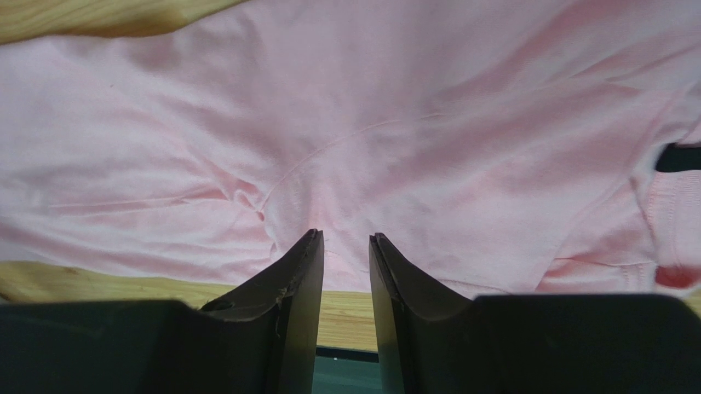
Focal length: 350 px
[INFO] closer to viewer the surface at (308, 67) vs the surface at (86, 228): surface at (308, 67)
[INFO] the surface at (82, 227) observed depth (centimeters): 29.8
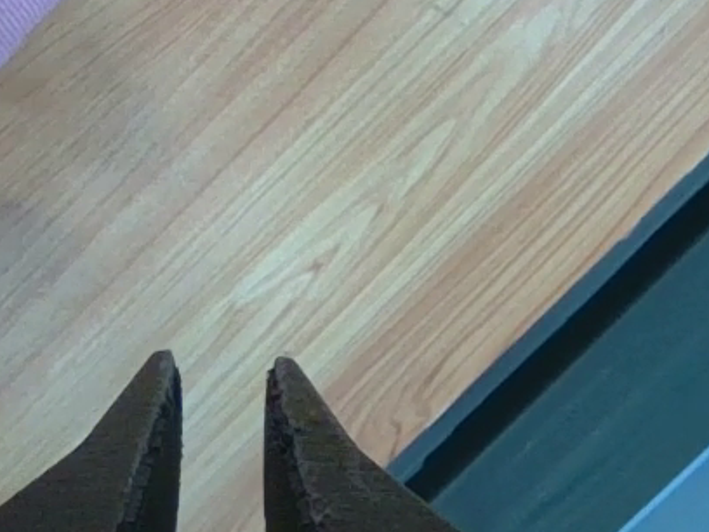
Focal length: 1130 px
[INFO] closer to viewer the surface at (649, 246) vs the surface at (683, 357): surface at (649, 246)
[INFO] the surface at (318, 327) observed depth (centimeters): 21.7
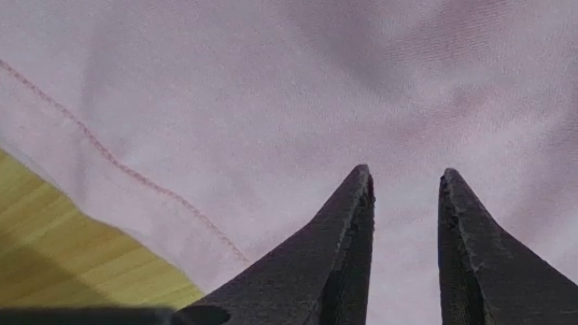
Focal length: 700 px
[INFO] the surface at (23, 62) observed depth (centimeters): 18.8
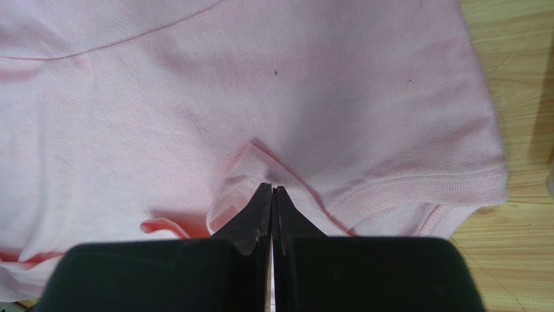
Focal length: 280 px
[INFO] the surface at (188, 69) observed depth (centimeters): 12.5
